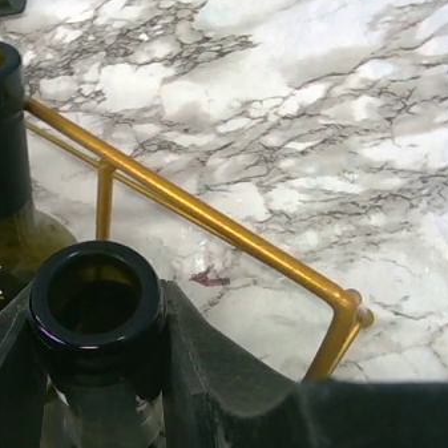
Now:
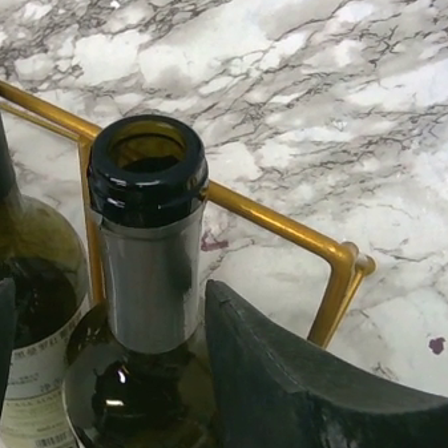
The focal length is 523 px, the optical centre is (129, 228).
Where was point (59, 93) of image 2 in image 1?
[79, 116]
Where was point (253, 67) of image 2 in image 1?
[271, 111]
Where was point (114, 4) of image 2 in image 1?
[143, 37]
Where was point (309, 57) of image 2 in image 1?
[327, 108]
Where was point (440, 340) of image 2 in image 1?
hidden
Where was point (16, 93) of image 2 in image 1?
[44, 111]
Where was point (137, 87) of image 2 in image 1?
[156, 118]
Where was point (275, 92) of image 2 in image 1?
[291, 138]
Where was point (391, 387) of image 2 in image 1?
on the gripper
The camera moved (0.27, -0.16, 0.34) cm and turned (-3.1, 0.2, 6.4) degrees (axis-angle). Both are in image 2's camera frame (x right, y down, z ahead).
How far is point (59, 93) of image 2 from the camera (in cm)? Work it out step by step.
Same point in image 1: (79, 116)
Lens distortion: small
Corrected for the turn = (79, 116) rotated by (3.1, -0.2, -6.4) degrees = (63, 93)
Parallax in x = 63 - 59 = 4 px, too small to triangulate
Depth: about 41.6 cm
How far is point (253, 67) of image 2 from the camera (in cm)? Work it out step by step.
Same point in image 1: (271, 111)
Lens distortion: small
Corrected for the turn = (271, 111) rotated by (3.1, -0.2, -6.4) degrees = (255, 66)
Parallax in x = 255 - 253 = 2 px, too small to triangulate
Depth: about 34.8 cm
